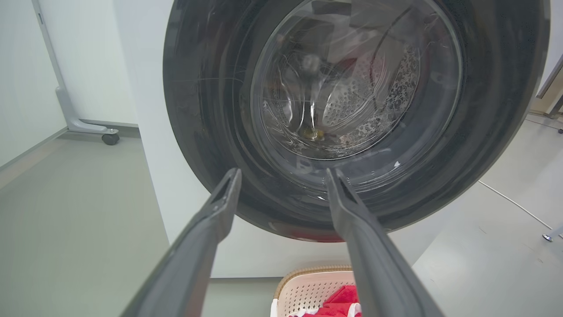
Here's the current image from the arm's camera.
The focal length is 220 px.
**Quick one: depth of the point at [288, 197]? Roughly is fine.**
Around 15 in.

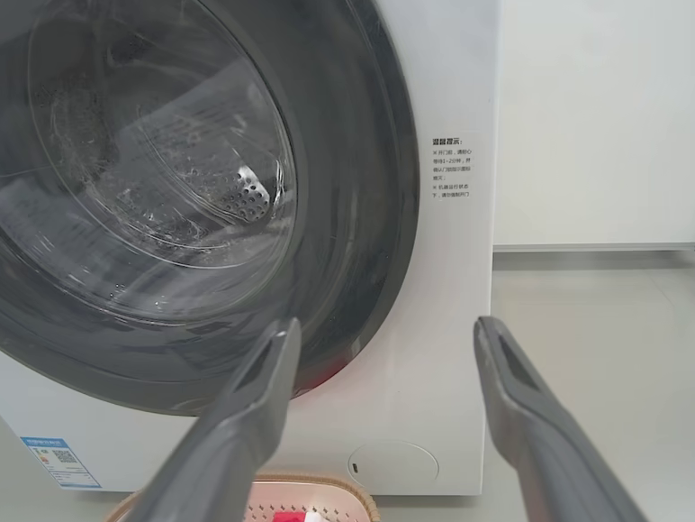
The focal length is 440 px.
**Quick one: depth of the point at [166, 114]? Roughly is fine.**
Around 17 in.

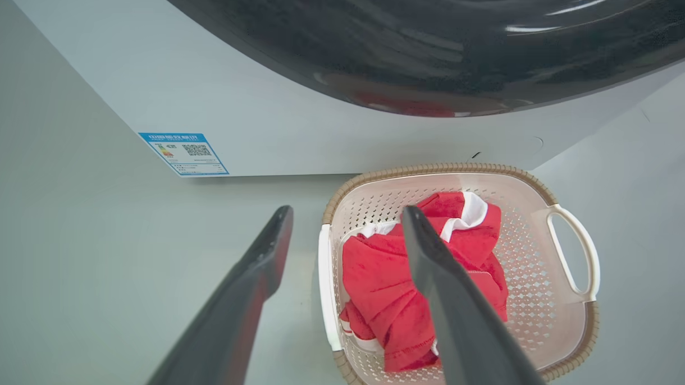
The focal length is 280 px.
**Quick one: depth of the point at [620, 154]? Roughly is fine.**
Around 25 in.

